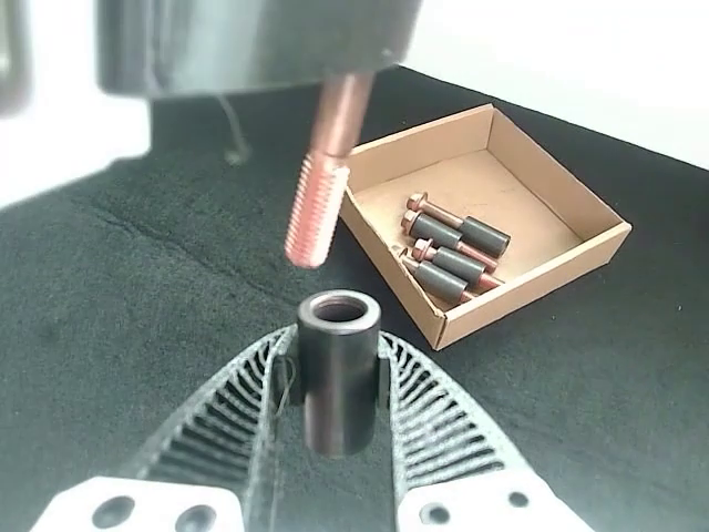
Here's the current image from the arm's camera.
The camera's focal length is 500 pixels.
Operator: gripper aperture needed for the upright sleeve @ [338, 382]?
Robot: Around 20 mm across.
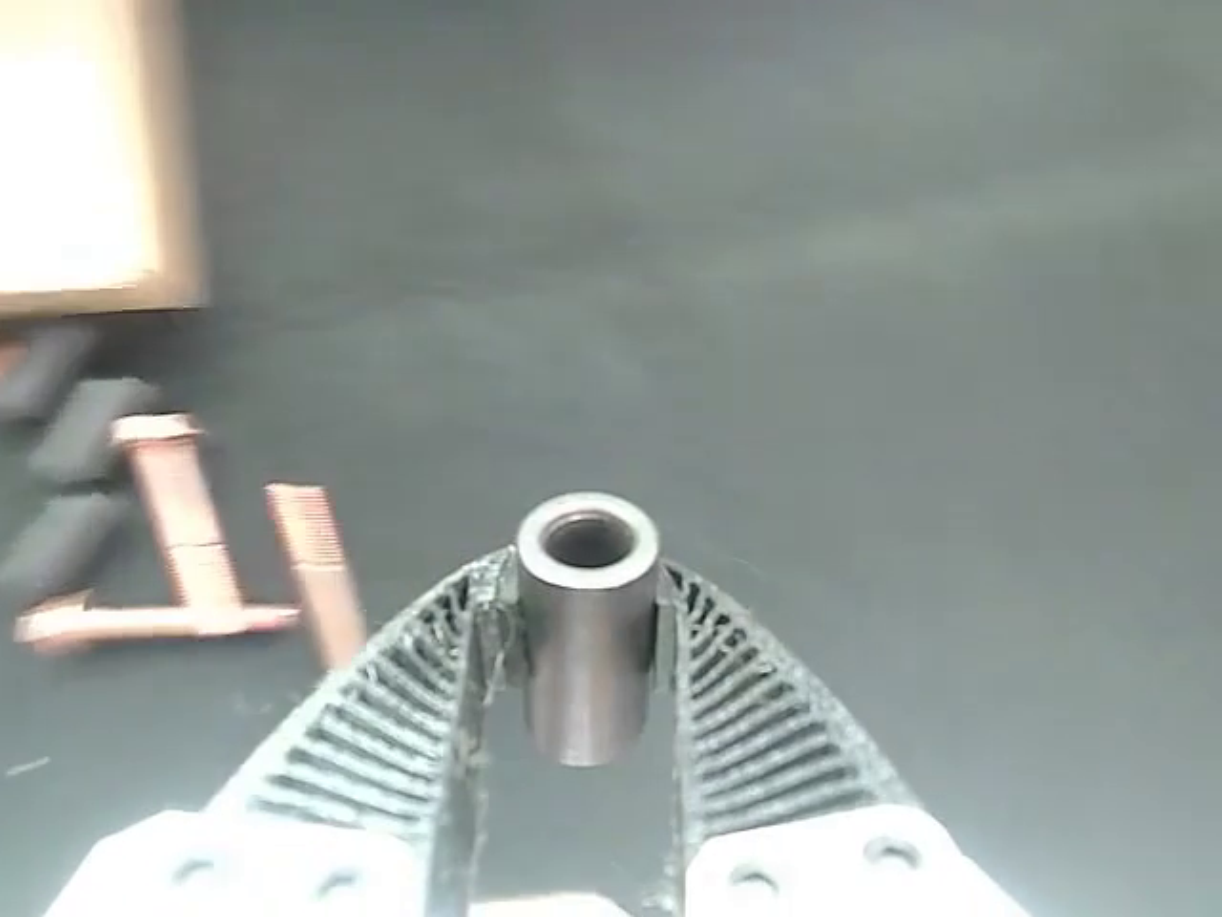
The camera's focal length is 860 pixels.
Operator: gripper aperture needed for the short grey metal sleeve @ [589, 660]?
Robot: Around 19 mm across.
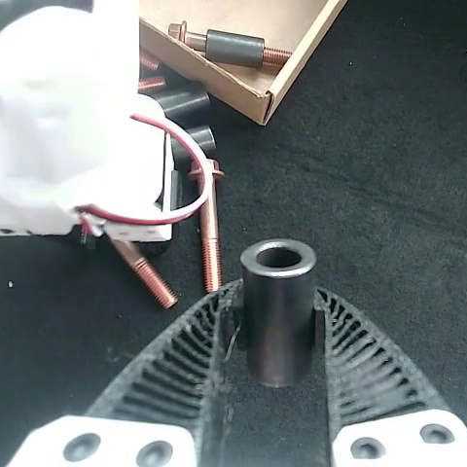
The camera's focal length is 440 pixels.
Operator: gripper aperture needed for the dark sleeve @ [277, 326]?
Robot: Around 20 mm across.
